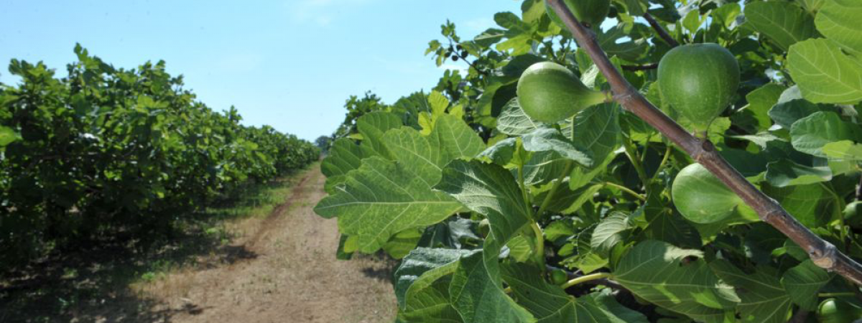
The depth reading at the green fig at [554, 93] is 13.9 inches.
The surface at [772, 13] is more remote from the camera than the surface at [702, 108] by 8.5 inches.
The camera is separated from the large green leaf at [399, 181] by 18.6 inches.
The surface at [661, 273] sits 18.1 inches from the camera.
